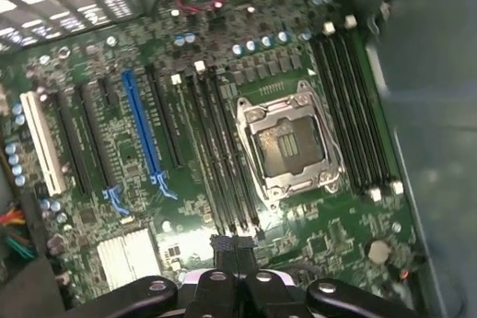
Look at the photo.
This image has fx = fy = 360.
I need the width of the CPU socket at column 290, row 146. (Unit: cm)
7.7
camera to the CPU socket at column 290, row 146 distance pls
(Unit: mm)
320
